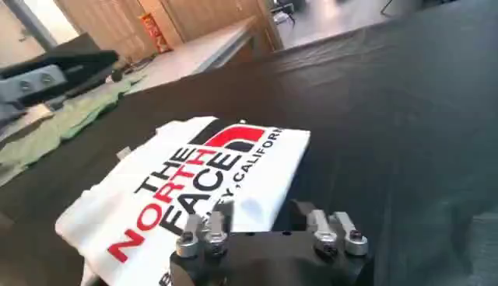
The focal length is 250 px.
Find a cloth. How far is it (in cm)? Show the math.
Location: (210, 162)
Opposite edges: (74, 246), (308, 132)
Apparent size = √((308 − 74)² + (246 − 132)²) = 260 px
Physical size ≈ 27.5 cm
Depth = focal length × physical size / apparent size = 250 × 27.5 / 260 = 26.4 cm
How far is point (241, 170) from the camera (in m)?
0.26
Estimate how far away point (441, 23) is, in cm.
37.3
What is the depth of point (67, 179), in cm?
52.9
